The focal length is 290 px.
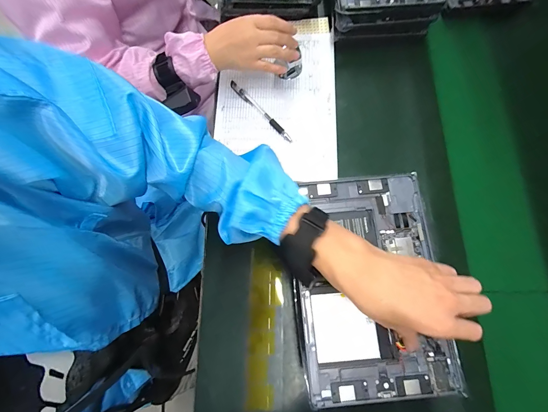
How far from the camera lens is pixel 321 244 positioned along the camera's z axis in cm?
26.2

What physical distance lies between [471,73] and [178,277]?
2.423ft

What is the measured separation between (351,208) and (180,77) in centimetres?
34.7

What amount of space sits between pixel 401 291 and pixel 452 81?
597 mm

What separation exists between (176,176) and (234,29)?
0.959ft

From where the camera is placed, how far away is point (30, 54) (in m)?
0.227

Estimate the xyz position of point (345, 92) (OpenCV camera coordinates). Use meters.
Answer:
(0.136, -0.215, 0.544)

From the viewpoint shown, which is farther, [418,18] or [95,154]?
[418,18]

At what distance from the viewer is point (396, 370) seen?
0.321 m

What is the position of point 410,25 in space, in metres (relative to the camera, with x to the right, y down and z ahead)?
(0.237, -0.313, 0.498)

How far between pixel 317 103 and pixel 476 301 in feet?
1.245

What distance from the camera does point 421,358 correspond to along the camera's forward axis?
1.065ft

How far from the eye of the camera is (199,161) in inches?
10.95

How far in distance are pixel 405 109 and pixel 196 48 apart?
373 millimetres

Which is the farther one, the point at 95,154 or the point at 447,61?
the point at 447,61

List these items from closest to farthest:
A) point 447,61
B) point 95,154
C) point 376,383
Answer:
1. point 95,154
2. point 376,383
3. point 447,61

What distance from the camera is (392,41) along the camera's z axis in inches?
20.50

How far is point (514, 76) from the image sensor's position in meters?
0.612

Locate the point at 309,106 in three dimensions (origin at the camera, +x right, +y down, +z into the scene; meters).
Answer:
(0.062, -0.176, 0.508)

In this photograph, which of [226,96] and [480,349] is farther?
[226,96]

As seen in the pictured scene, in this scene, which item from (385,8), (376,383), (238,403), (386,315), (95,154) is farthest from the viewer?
(385,8)

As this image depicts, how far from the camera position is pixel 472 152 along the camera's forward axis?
0.693m

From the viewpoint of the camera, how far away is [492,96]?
25.19 inches
